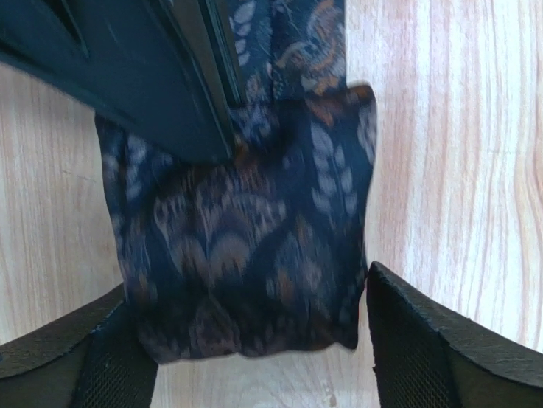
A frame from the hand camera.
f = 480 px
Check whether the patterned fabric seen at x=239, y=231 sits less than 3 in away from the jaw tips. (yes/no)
yes
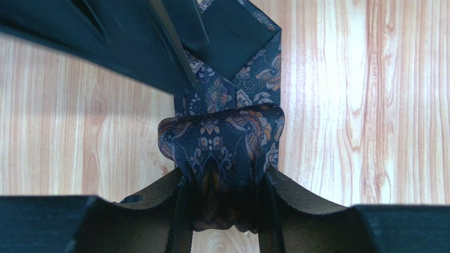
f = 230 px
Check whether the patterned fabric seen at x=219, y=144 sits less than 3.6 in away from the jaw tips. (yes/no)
yes
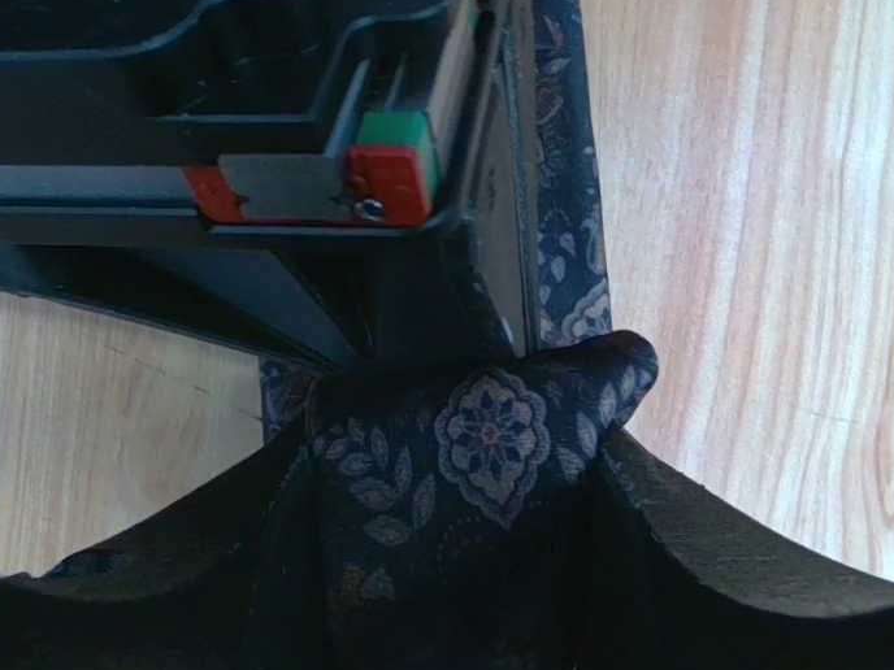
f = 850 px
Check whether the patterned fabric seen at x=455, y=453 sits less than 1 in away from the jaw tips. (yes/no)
no
